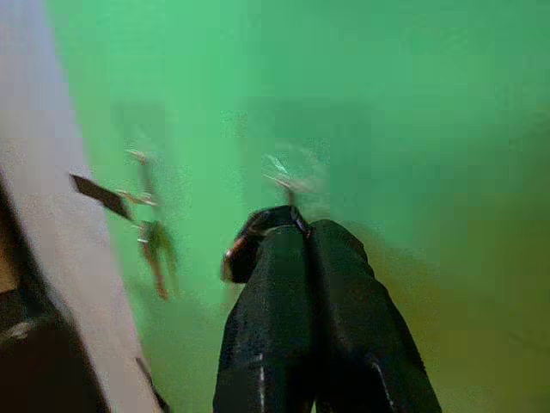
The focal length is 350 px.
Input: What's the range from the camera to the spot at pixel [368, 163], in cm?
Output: I'd say 9.3 centimeters.
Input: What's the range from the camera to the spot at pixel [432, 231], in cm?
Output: I'd say 8.7 centimeters.
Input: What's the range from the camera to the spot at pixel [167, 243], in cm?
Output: I'd say 19.7 centimeters.
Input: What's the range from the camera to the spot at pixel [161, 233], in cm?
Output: I'd say 19.6 centimeters.
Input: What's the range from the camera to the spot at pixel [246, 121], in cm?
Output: I'd say 12.1 centimeters.
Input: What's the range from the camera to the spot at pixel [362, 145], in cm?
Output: I'd say 9.3 centimeters.
